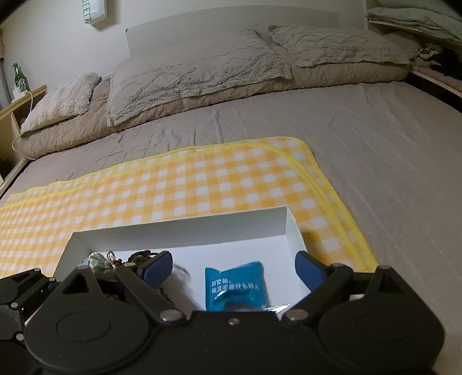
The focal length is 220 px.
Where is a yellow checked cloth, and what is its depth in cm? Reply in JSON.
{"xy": [265, 172], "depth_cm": 37.3}
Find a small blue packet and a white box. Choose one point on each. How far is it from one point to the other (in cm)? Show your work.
Small blue packet: at (239, 287), depth ≈ 20.5 cm
White box: at (225, 241), depth ≈ 27.1 cm
Offset in the image plane ≈ 3.9 cm
Depth offset = 27.1 − 20.5 = 6.6 cm
Distance = √(offset in the image plane² + depth offset²) = √(3.9² + 6.6²) = 7.7 cm
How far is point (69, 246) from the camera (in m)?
0.237
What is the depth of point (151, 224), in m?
0.252
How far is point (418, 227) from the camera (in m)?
0.233
